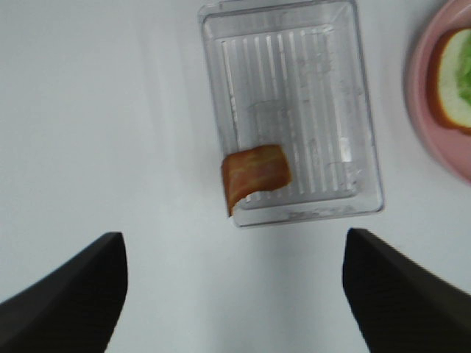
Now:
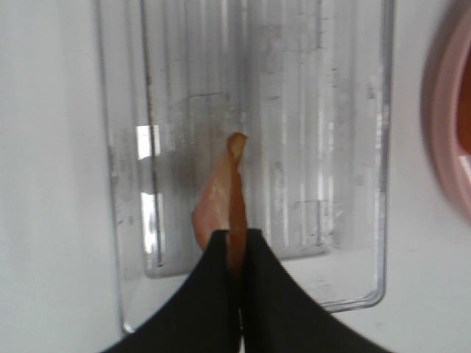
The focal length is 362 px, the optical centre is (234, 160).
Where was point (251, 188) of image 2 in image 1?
[297, 156]
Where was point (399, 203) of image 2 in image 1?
[398, 160]
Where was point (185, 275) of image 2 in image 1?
[261, 213]
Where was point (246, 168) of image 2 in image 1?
[294, 143]
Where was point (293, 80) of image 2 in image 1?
[316, 88]
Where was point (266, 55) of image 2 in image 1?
[299, 76]
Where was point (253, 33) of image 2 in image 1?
[290, 64]
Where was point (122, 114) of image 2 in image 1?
[219, 118]
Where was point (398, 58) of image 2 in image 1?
[383, 68]
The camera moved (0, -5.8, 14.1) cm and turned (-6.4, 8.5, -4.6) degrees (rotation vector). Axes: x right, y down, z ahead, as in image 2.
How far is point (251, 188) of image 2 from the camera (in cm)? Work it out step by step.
Same point in image 1: (297, 156)
Lens distortion: small
With the camera's turn undone = (297, 156) rotated by (6.4, -8.5, 4.6) degrees = (245, 119)
Shift in y = 119 - 188 = -69 px
Pixels from centre = 119 - 160 = -41 px
Depth = (focal length * move down - pixels from centre * move ahead) / shift = (362 * (-5.8) - (-41) * 14.1) / (-69) = (-2099.6 - (-578.1)) / (-69) = -1521.5 / (-69) = 22.1 cm
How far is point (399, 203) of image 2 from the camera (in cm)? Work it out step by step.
Same point in image 1: (398, 160)
Lens distortion: small
With the camera's turn undone = (398, 160) rotated by (6.4, -8.5, 4.6) degrees = (339, 131)
Shift in y = 131 - 203 = -72 px
Pixels from centre = 131 - 160 = -29 px
Depth = (focal length * move down - pixels from centre * move ahead) / shift = (362 * (-5.8) - (-29) * 14.1) / (-72) = (-2099.6 - (-408.9)) / (-72) = -1690.7 / (-72) = 23.5 cm
